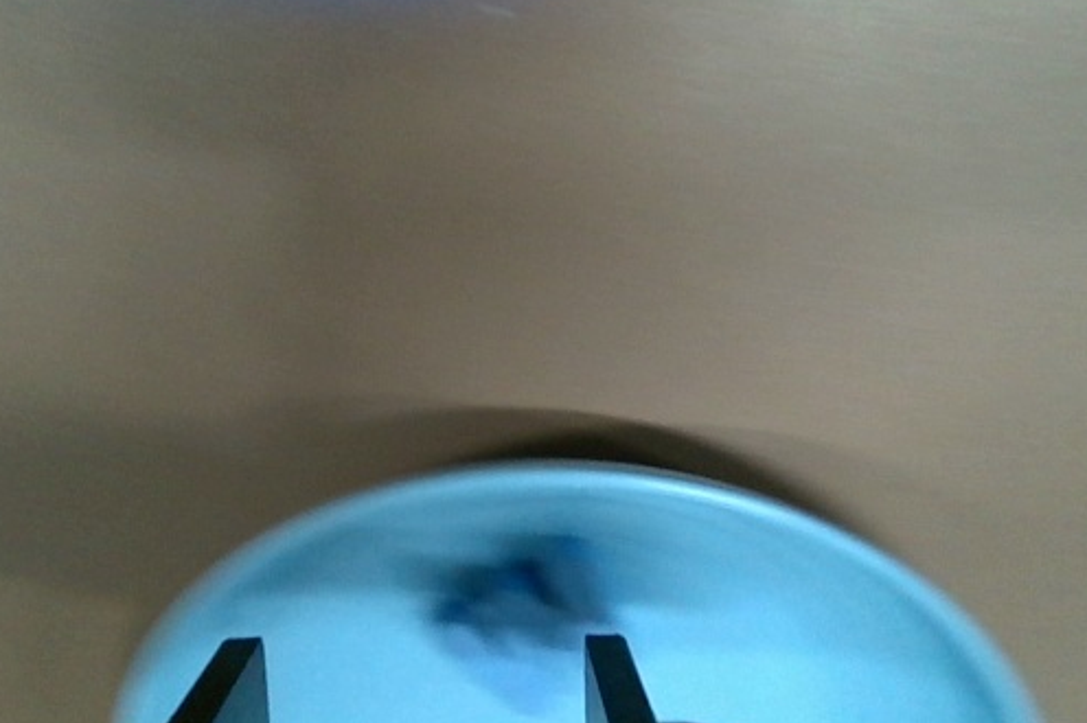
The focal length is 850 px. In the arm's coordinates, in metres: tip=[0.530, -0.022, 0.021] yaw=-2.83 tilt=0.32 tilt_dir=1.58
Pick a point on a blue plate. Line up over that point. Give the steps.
Blue plate: pixel (827, 664)
Going straight down, the gripper lands at: (437, 607)
Gap right in the picture ≈ 0.082 m
Gap up in the picture ≈ -0.010 m
Picture right, in the arm's axes = (cos(yaw), sin(yaw)) = (cos(-2.83), sin(-2.83)) = (-0.952, -0.307)
Picture up, in the arm's axes = (-sin(yaw), cos(yaw)) = (0.307, -0.952)
Move = gap right × picture right + gap up × picture up = 0.082 × (-0.952, -0.307) + (-0.010) × (0.307, -0.952) = (-0.081, -0.016) m
Goal = tip + move = (0.530, -0.022) + (-0.081, -0.016) = (0.449, -0.038) m
Distance to move = √((-0.081)² + (-0.016)²) = 0.083 m
Already lined up (within 0.02 m)? 0.083 ≥ 0.02, so no
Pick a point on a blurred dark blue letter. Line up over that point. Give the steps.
Blurred dark blue letter: pixel (509, 599)
Going straight down, the gripper lands at: (437, 607)
Gap right in the picture ≈ 0.016 m
Gap up in the picture ≈ 0.003 m
Picture right, in the arm's axes = (cos(yaw), sin(yaw)) = (cos(-2.83), sin(-2.83)) = (-0.952, -0.307)
Picture up, in the arm's axes = (-sin(yaw), cos(yaw)) = (0.307, -0.952)
Move = gap right × picture right + gap up × picture up = 0.016 × (-0.952, -0.307) + 0.003 × (0.307, -0.952) = (-0.014, -0.008) m
Goal = tip + move = (0.530, -0.022) + (-0.014, -0.008) = (0.516, -0.030) m
Distance to move = √((-0.014)² + (-0.008)²) = 0.016 m
Already lined up (within 0.02 m)? 0.016 < 0.02, so yes
